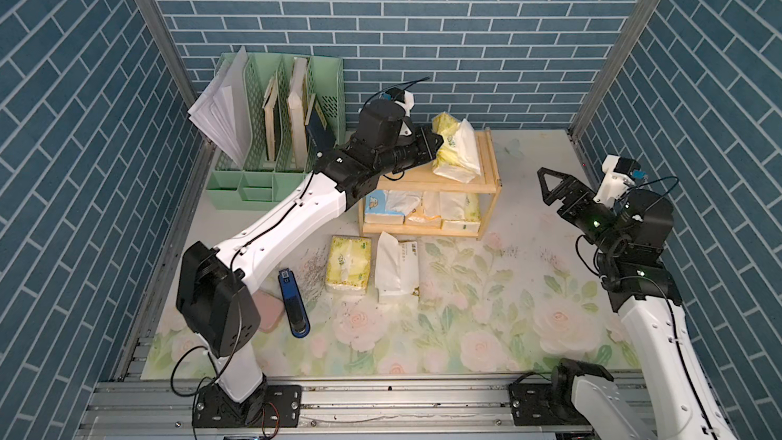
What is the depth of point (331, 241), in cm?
94.2
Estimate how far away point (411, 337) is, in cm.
84.2
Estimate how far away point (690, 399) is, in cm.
42.8
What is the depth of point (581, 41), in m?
1.036
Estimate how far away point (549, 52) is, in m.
1.054
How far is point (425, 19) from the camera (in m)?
0.979
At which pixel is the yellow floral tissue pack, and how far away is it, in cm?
(349, 263), 90.9 cm
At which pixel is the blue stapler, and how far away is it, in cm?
(300, 327), 83.9 cm
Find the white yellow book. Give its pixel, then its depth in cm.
(296, 101), 92.8 cm
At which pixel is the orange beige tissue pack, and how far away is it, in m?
(418, 216), 0.958 m
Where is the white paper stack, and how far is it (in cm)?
(223, 114), 92.7 cm
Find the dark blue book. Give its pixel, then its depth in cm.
(315, 128), 102.7 cm
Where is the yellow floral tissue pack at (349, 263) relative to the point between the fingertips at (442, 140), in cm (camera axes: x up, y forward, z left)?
-27.9, 15.0, 19.3
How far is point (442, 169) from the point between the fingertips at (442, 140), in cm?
5.9
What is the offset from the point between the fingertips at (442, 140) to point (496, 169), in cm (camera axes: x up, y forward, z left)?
-5.8, 9.2, -13.4
